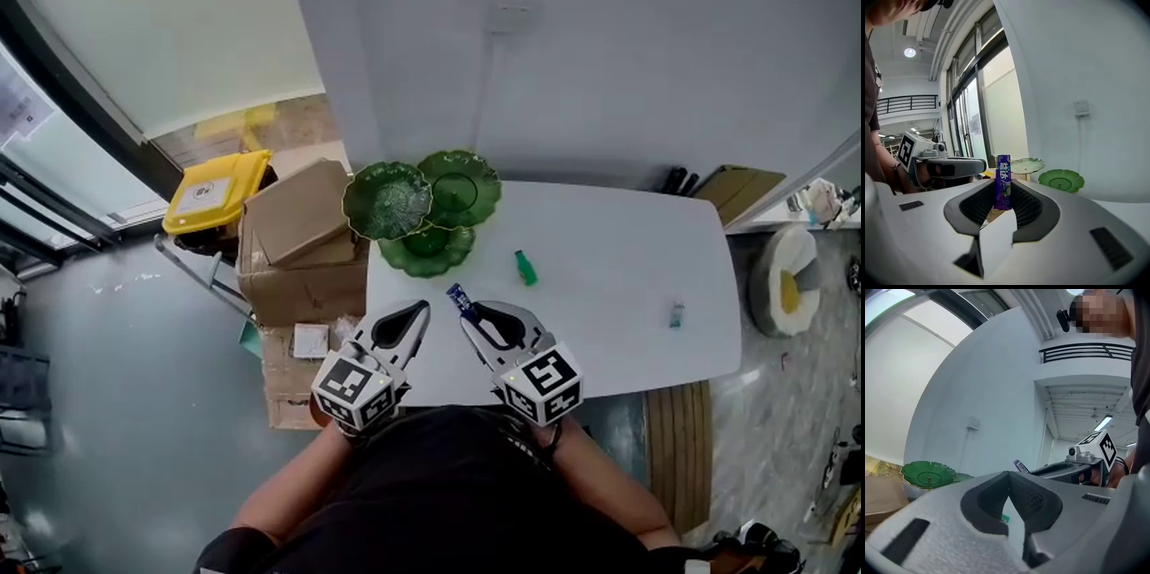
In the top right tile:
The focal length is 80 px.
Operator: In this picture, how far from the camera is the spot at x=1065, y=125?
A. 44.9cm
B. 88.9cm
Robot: A
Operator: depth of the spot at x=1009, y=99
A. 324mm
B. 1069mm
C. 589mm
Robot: B
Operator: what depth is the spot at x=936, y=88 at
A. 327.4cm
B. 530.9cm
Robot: A
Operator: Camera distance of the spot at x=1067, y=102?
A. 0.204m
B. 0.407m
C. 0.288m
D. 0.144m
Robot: B
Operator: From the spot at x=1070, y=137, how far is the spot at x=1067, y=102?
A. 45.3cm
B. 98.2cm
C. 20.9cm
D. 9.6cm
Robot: C
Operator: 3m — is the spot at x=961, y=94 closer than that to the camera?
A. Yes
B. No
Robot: A
